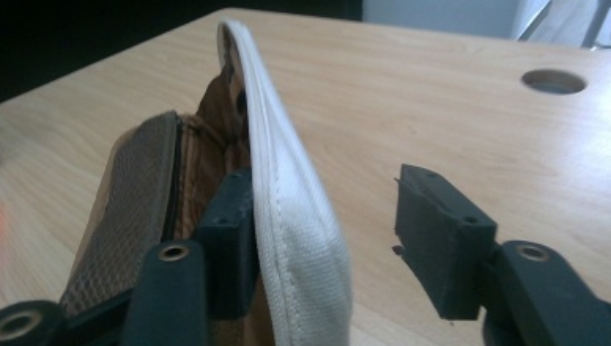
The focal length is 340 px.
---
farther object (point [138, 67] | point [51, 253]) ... point [138, 67]
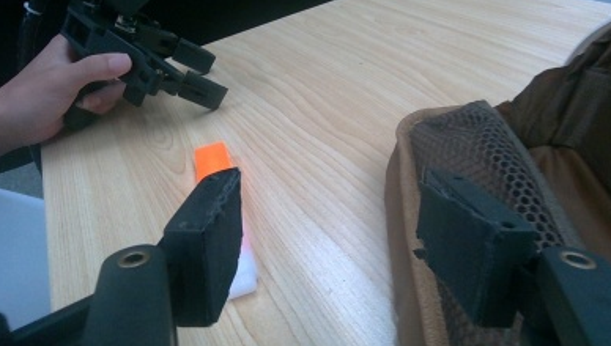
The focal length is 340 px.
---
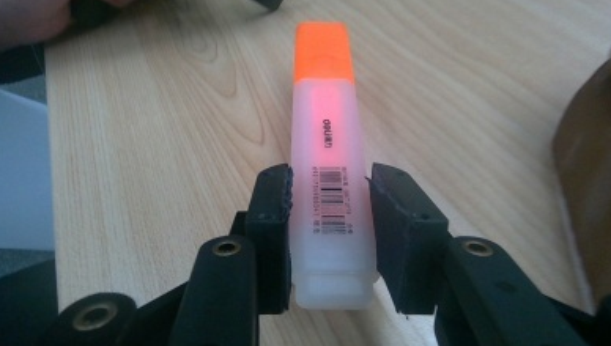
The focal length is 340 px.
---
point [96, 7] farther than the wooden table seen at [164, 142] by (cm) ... 5.8
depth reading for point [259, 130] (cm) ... 17.1
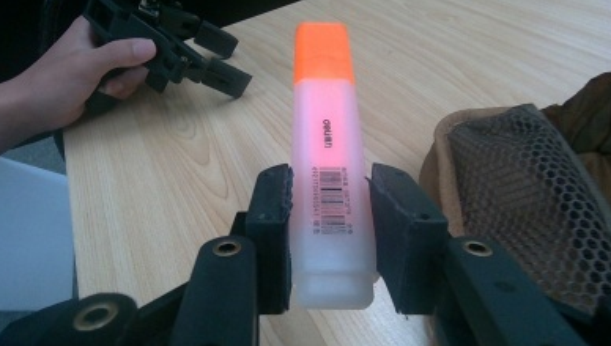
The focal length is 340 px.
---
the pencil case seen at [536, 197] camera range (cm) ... 14.6
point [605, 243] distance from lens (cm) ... 12.2
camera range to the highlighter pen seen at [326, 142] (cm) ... 12.1
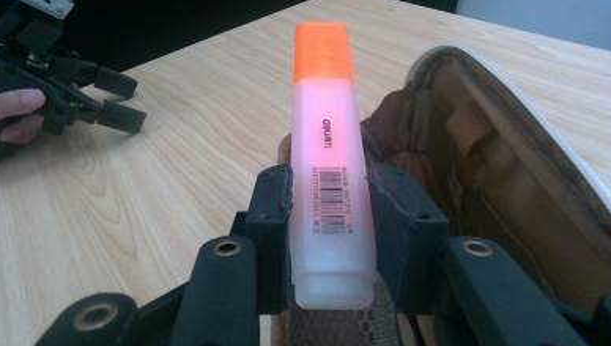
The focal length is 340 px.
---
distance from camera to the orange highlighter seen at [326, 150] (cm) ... 11.8
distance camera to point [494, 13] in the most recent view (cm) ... 161.0
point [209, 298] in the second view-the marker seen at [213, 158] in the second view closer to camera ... point [209, 298] in the second view
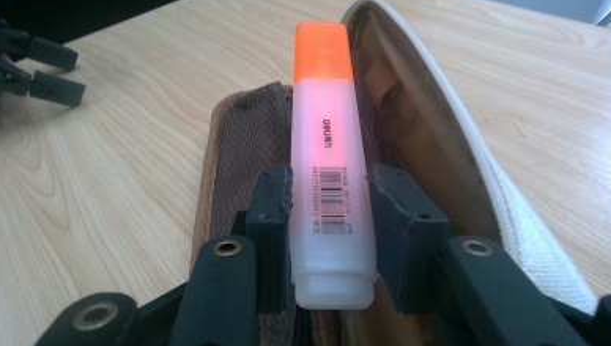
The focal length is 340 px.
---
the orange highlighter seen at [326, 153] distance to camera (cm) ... 11.6
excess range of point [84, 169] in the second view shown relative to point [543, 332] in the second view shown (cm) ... 21.7
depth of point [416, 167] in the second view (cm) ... 18.1
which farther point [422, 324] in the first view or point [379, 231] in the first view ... point [379, 231] in the first view
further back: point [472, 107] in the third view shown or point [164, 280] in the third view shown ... point [472, 107] in the third view shown
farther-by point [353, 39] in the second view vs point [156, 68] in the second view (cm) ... 12.7
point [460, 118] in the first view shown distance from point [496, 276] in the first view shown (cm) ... 24.5
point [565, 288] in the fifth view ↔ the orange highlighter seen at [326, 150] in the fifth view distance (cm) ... 8.5
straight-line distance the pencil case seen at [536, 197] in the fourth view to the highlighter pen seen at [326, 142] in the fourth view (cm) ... 9.7
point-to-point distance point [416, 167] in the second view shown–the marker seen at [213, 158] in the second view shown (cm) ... 14.3
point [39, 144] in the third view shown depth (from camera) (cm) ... 83.2
